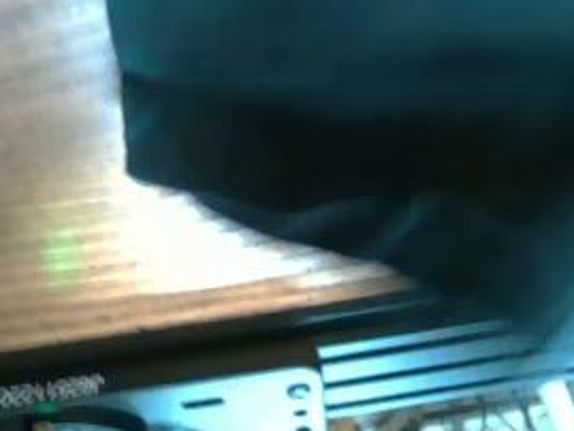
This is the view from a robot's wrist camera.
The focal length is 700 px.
Prompt: What's the length of the vector from the surface at (x=190, y=250) to the surface at (x=35, y=374)?
a) 3 inches
b) 1 inch
Response: a)

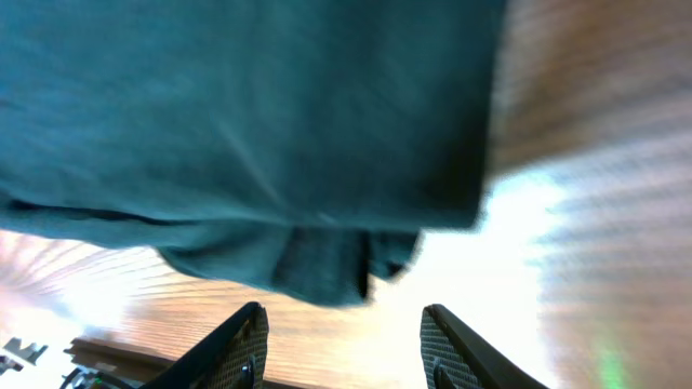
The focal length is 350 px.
Prompt: What's the length of the vector from the surface at (x=480, y=70) to the surface at (x=256, y=170)?
a) 1 inch
b) 3 inches
Response: b)

